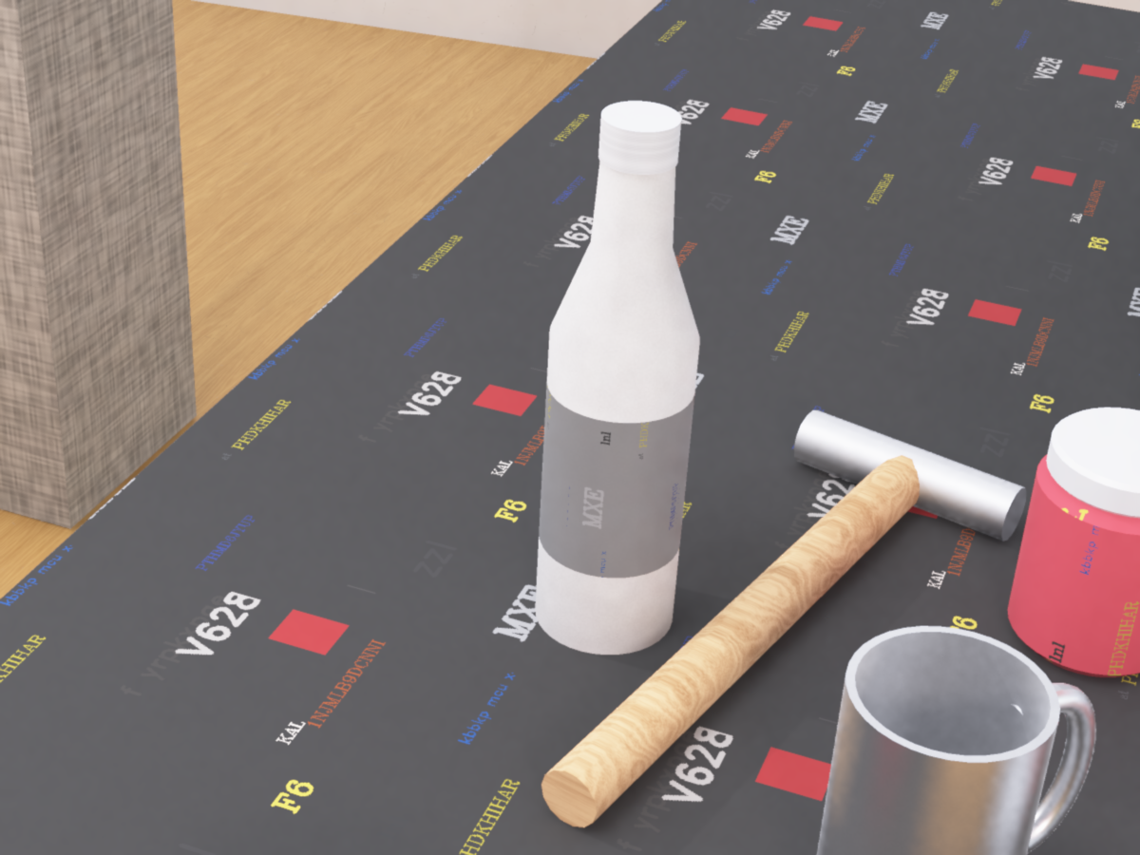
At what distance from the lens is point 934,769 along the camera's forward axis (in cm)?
59.8

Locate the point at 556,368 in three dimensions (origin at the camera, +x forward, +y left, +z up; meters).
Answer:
(0.758, 0.005, 0.023)

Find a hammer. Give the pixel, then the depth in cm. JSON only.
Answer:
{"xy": [778, 599], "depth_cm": 81.1}

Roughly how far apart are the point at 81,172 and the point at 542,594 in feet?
3.730

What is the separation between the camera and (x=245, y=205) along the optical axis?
103.27 inches

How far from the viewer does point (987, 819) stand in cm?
60.9

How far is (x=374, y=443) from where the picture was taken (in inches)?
37.20

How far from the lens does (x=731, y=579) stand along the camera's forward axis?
0.862 m

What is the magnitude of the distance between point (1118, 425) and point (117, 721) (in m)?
0.428

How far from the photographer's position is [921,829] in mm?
612

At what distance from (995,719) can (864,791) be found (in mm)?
66

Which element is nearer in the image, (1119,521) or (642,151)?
(642,151)

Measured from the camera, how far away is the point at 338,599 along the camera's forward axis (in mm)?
834

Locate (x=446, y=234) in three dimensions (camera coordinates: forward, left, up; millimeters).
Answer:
(1149, 74, 116)

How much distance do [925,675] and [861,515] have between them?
0.698 feet

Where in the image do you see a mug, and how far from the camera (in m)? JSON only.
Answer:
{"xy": [951, 715], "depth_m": 0.668}

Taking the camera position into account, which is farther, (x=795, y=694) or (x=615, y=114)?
(x=795, y=694)

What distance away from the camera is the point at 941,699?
666 mm

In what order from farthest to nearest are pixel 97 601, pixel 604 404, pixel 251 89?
pixel 251 89
pixel 97 601
pixel 604 404
